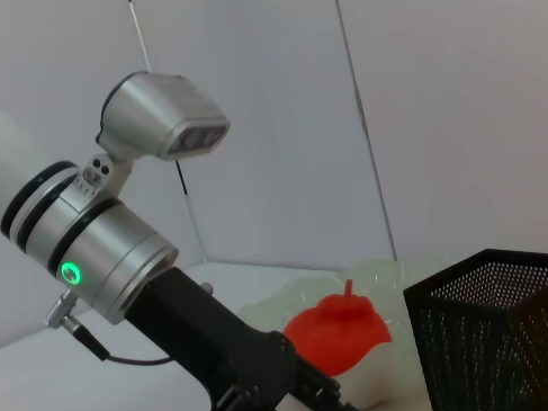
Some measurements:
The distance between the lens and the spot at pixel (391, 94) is 27.3 in.
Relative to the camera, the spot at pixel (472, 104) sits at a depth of 24.7 in.
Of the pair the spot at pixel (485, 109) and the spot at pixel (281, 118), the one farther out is the spot at pixel (281, 118).
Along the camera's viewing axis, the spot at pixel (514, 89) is 23.2 in out.
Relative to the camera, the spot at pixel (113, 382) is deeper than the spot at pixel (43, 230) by 12.9 in.
